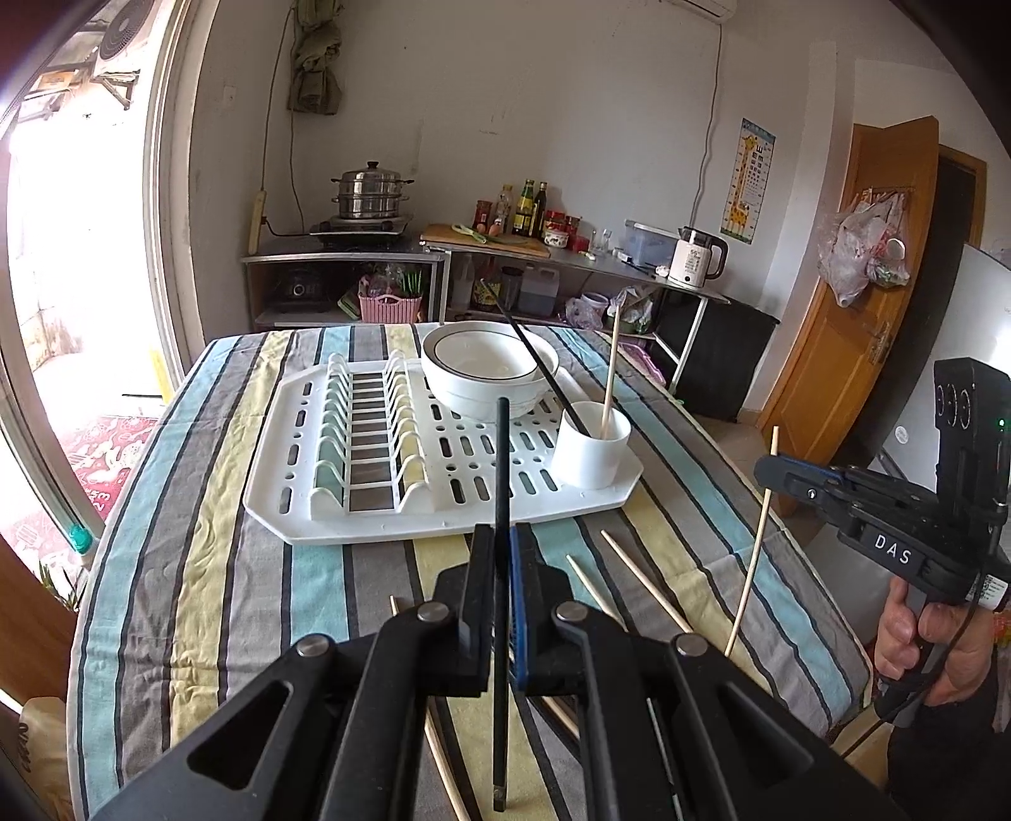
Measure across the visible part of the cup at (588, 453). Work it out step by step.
True span ≈ 9.0 cm
Endpoints: (580, 488), (601, 403)
Span in the image = √((601 - 580)² + (488 - 403)²) = 88 px
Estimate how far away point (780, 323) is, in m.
1.632
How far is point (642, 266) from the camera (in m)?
1.447
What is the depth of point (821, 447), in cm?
124.7
